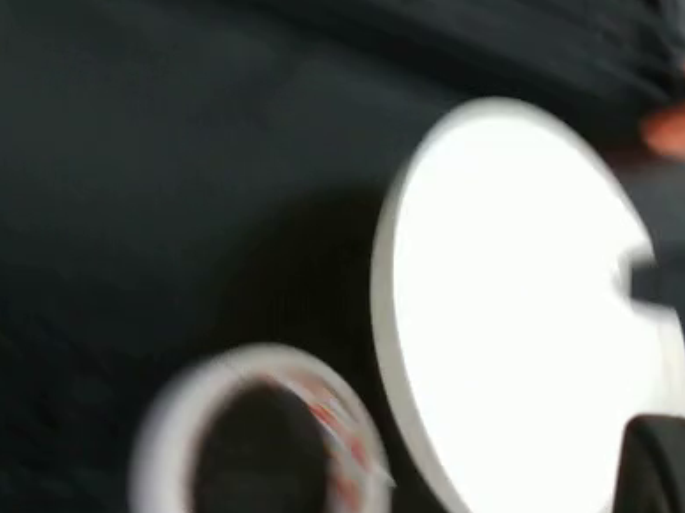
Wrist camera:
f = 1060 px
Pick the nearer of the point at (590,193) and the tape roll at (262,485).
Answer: the tape roll at (262,485)
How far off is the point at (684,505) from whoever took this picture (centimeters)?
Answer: 9.3cm
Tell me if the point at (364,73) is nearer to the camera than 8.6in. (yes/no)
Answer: no
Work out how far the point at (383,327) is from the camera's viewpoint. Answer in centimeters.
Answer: 40.1cm
